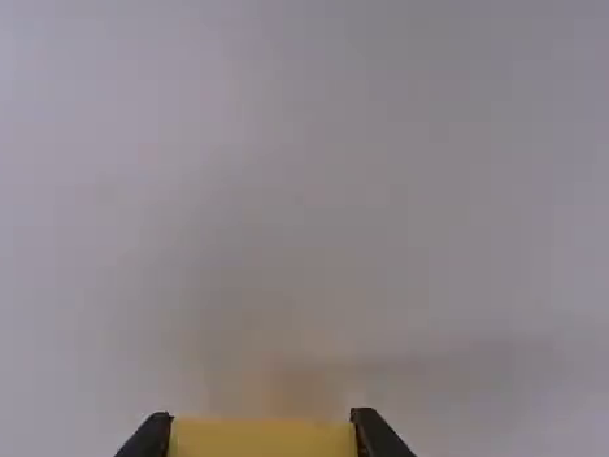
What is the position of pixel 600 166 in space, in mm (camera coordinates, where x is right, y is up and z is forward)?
(52, 11, 95)

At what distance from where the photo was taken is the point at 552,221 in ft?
0.323

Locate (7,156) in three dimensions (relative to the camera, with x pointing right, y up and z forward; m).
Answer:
(-0.060, 0.015, 0.098)

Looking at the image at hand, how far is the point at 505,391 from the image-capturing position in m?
0.111

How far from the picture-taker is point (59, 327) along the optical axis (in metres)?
0.111

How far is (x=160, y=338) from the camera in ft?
0.363

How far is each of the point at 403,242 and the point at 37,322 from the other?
8.3 centimetres

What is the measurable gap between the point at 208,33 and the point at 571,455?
118mm

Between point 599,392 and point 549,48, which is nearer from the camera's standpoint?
point 549,48

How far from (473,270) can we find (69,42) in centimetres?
8.8

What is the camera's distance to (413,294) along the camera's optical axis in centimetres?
10.5

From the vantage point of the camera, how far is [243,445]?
0.082 m

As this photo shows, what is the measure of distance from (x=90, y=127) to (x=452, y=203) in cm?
7.0

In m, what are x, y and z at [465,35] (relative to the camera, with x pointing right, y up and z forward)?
(0.027, 0.032, 0.089)

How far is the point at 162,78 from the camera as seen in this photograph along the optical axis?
0.303 ft

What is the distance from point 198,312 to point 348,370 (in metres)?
0.035

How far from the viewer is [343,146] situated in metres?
0.095

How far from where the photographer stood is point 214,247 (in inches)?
4.05
